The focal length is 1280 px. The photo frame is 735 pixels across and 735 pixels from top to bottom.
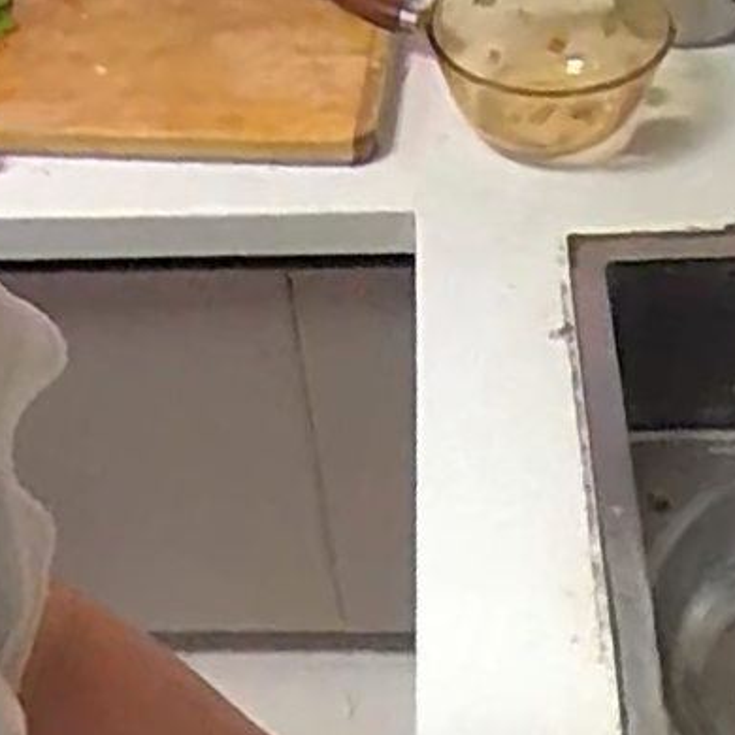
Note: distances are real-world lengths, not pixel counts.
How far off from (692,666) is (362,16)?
0.564 metres

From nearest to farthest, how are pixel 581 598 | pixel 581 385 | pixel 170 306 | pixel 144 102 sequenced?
pixel 581 598 < pixel 581 385 < pixel 144 102 < pixel 170 306

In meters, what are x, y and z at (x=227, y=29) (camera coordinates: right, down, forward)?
(-0.116, -0.280, 1.060)

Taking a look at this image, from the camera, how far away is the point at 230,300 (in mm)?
1133

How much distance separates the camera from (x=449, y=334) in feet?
2.860

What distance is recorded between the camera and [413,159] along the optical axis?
3.100ft

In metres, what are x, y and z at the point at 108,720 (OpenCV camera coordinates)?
(-0.093, 0.126, 0.464)

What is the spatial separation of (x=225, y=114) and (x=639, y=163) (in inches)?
12.66

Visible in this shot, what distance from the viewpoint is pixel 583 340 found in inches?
32.77

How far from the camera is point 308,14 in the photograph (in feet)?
3.435

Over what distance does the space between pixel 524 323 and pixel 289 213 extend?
205 mm

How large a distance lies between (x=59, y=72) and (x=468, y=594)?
0.588m

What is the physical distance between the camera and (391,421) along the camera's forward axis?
43.70 inches

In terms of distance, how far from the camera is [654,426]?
98.7 centimetres

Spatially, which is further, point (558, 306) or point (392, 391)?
point (392, 391)

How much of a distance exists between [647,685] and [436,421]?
0.224 metres

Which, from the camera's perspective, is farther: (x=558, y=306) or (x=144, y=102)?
(x=144, y=102)

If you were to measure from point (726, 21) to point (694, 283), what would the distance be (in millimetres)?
245

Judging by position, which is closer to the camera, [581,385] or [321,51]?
[581,385]

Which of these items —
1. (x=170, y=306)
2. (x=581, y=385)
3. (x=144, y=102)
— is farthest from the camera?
(x=170, y=306)

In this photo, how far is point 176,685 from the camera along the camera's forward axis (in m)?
0.471

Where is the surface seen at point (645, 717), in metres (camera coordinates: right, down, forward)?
(0.146, 0.183, 0.667)

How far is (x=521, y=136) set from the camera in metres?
0.945
